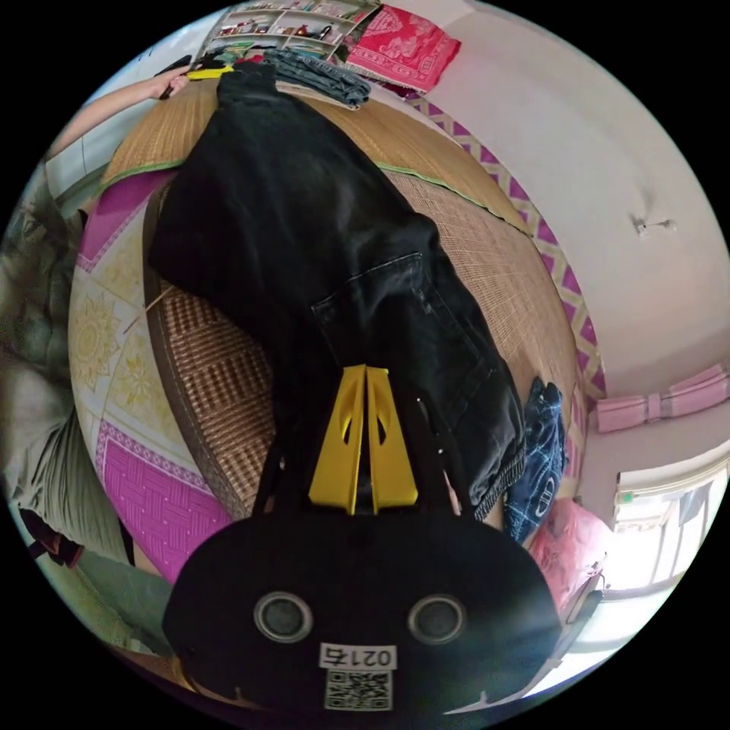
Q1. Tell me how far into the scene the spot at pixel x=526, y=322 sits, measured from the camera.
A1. approx. 58.4cm

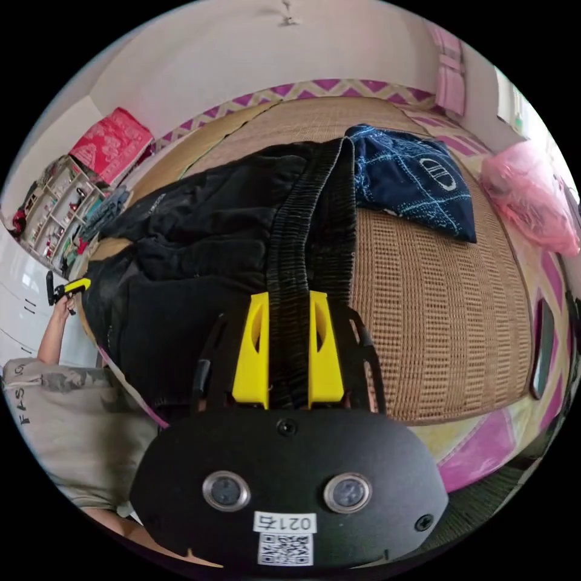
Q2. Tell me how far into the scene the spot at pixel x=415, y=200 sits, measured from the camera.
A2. approx. 23.1cm

